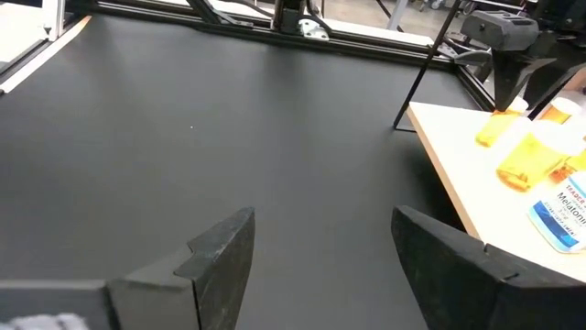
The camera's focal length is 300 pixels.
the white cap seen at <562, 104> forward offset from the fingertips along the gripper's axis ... 26.2 cm
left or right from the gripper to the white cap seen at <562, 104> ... right
